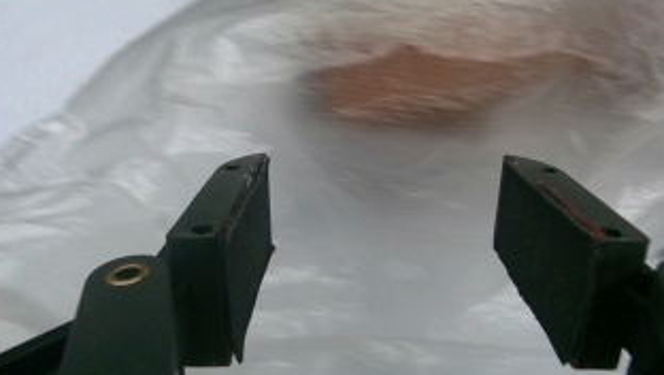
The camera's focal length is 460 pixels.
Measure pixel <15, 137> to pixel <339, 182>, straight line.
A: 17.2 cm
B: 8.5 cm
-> A
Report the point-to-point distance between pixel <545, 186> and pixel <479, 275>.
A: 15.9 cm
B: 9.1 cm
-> B
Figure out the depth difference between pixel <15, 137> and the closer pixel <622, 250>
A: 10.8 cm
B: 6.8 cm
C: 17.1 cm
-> C
